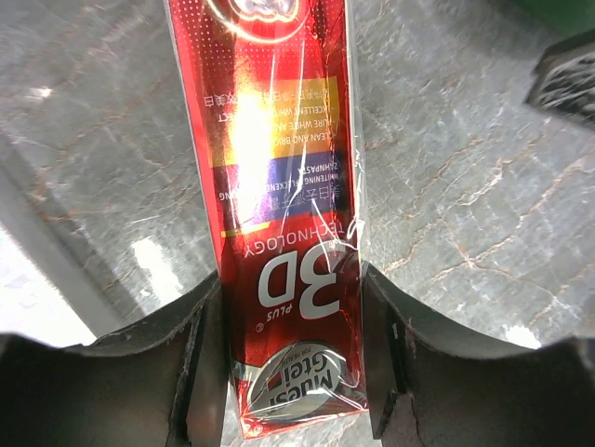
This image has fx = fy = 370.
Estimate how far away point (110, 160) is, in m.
0.199
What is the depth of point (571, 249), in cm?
26.8
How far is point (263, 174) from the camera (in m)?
0.110
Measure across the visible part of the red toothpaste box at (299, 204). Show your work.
True size ≈ 4.7 cm
Edges: (209, 219), (356, 195)
Size in the image = √((356 − 209)² + (219 − 195)²) = 149 px
